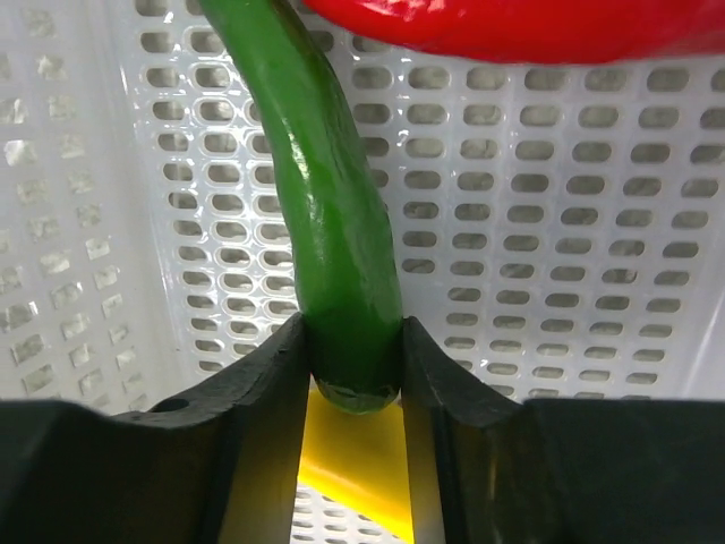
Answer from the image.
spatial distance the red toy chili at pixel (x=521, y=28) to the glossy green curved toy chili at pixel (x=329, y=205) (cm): 6
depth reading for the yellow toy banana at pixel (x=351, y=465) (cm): 14
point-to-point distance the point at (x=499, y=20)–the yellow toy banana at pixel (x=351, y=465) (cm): 13
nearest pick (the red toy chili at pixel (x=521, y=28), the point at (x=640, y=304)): red toy chili at pixel (x=521, y=28)
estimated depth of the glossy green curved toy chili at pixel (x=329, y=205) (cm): 11
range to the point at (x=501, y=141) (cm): 13
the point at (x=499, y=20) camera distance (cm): 9
